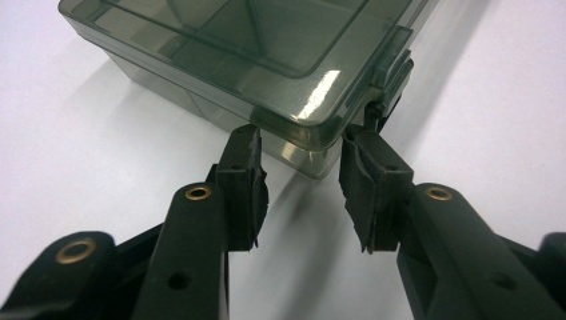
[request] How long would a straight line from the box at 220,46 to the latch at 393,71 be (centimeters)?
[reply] 5.6 centimeters.
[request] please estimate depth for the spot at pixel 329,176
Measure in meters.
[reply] 0.121 meters.
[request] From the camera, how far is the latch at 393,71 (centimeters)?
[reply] 9.1 centimeters.
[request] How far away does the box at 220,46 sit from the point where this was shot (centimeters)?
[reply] 9.4 centimeters.
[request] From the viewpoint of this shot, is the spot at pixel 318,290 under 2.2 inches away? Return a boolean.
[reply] False
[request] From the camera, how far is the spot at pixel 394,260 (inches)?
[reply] 4.1 inches.
